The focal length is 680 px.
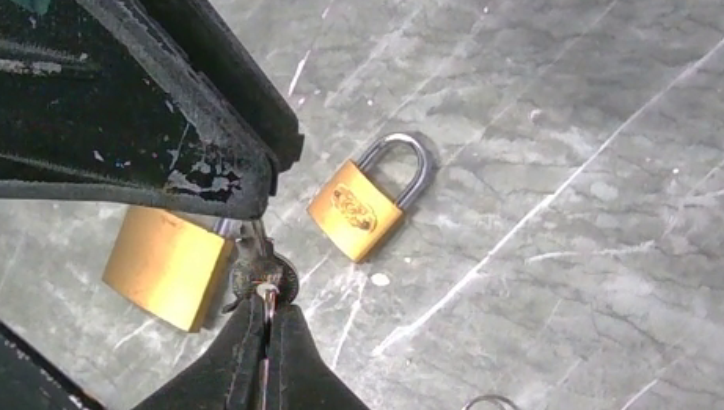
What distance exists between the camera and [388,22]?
32.3 cm

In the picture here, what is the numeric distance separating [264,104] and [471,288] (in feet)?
0.582

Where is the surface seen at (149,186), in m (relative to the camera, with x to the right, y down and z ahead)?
(-0.039, -0.003, 0.122)

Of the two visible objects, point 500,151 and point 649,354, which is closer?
point 649,354

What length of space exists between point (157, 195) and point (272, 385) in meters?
0.047

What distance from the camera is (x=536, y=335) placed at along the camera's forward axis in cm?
27.5

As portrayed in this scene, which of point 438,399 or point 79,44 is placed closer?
point 79,44

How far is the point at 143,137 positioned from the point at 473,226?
195 mm

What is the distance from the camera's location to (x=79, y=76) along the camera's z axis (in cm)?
11.3

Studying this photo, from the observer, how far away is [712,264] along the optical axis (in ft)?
0.838

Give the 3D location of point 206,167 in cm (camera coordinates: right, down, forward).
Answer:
(-2.8, -0.7, 12.0)

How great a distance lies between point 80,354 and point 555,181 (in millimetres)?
269

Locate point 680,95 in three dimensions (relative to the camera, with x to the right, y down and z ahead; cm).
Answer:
(11.9, -4.1, 26.8)

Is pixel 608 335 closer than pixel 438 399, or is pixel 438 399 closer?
pixel 608 335

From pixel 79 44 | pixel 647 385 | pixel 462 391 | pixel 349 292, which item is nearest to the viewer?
pixel 79 44

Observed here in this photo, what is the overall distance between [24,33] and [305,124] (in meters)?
0.225

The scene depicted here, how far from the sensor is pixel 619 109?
10.89 inches

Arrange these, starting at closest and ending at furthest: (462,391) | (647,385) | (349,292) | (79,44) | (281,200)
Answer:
(79,44) → (647,385) → (462,391) → (349,292) → (281,200)

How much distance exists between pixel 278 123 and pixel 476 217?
0.172 meters

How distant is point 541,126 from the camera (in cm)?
28.7

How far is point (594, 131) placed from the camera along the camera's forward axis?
27.9 centimetres

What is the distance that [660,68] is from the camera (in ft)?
0.896

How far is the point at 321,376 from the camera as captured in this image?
9.8 cm
